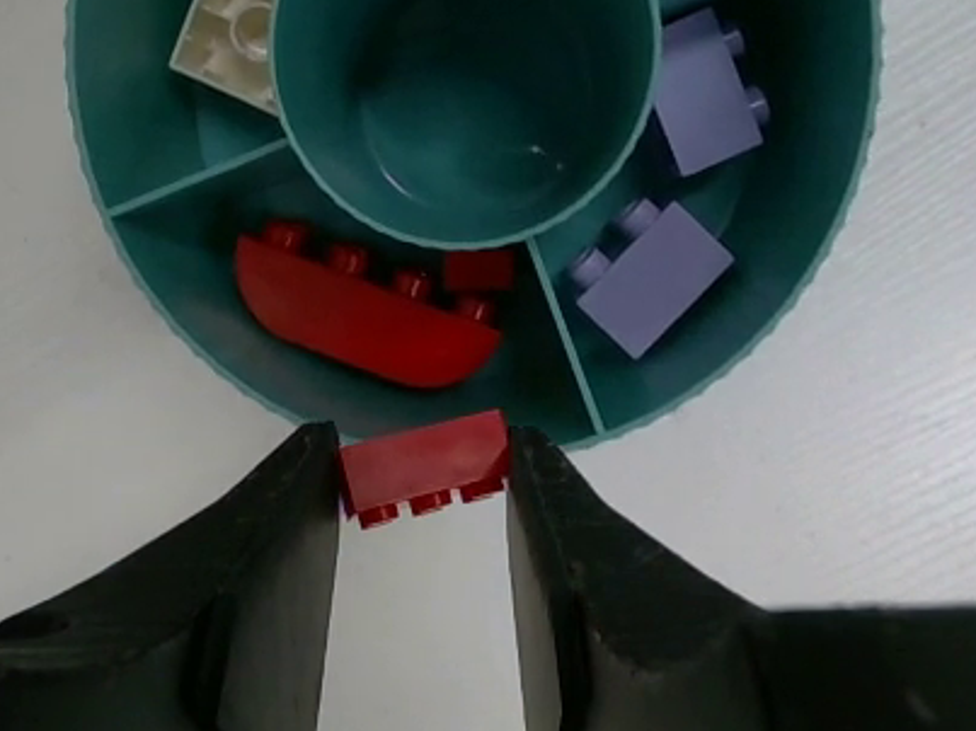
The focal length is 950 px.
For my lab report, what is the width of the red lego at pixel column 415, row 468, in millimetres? That'd be about 12 millimetres.
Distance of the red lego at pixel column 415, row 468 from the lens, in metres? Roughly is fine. Approximately 0.13 metres.
